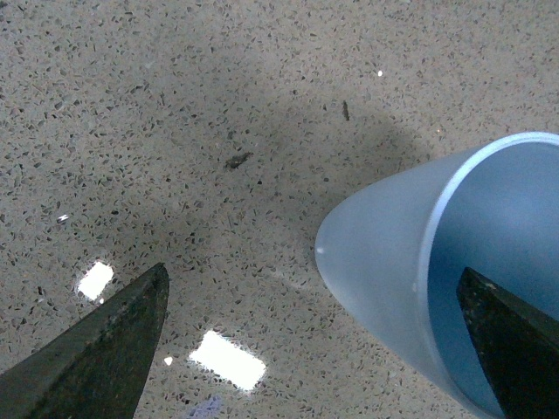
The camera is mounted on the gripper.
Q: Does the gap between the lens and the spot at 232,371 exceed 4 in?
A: yes
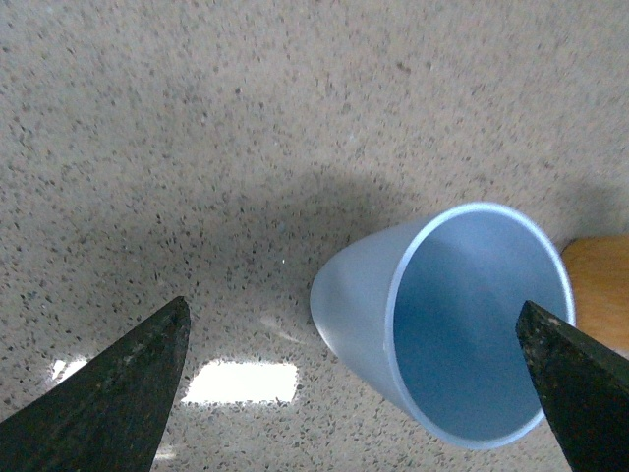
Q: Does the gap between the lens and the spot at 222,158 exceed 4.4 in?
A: yes
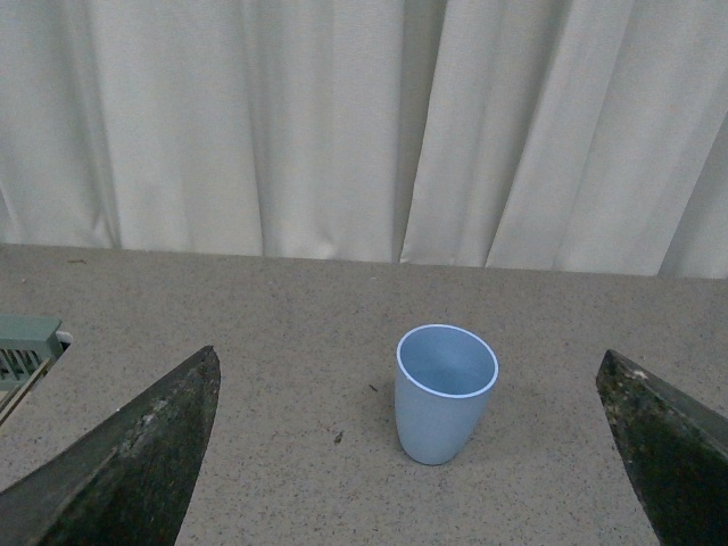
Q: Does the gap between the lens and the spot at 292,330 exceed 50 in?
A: no
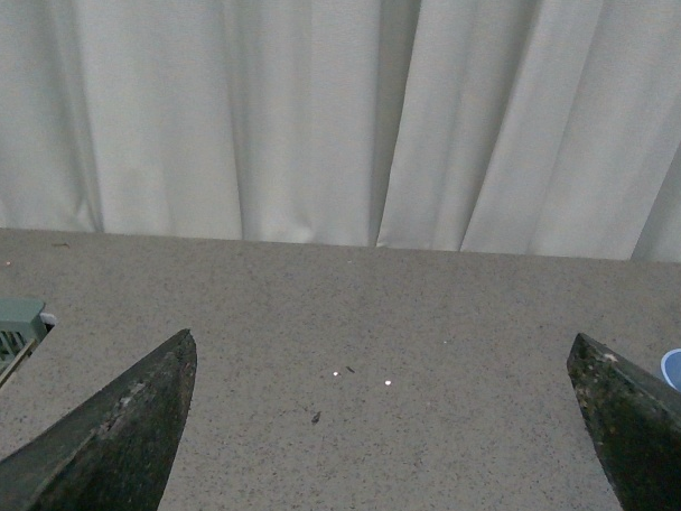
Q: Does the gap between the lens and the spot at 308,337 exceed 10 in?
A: yes
